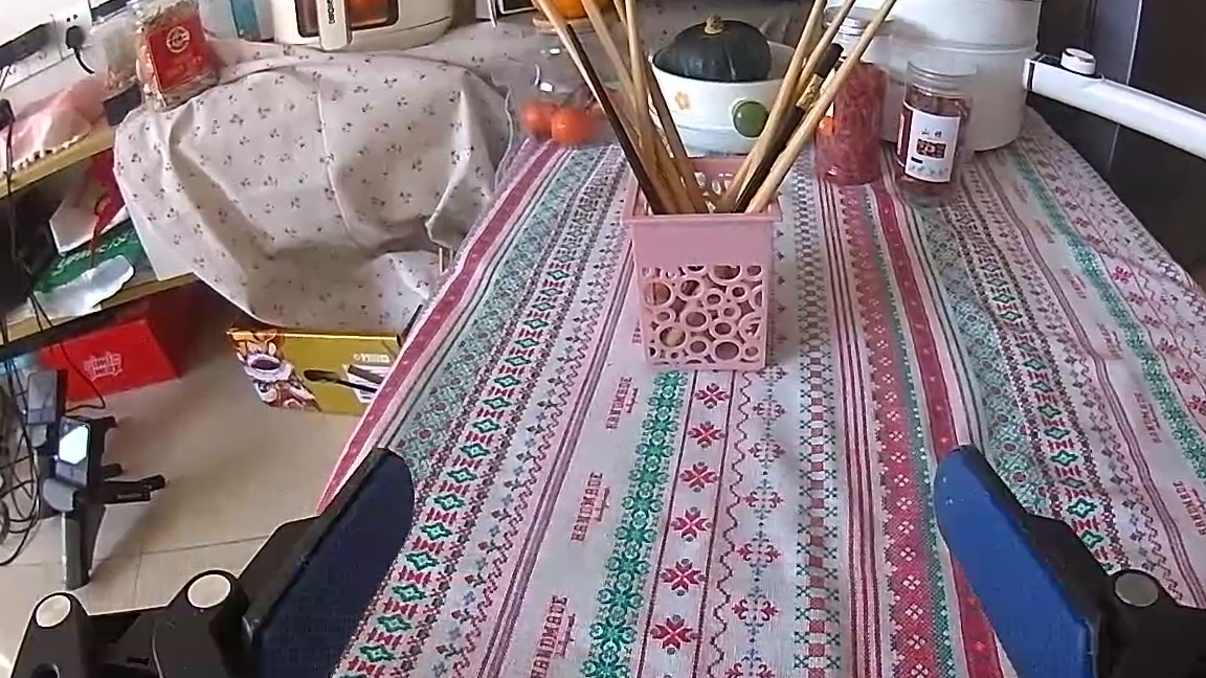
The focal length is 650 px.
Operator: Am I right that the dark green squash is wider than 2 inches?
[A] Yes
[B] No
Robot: A
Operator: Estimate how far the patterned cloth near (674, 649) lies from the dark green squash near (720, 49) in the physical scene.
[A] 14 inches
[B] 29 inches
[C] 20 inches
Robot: C
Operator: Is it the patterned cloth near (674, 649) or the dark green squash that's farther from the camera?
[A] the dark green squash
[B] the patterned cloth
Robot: A
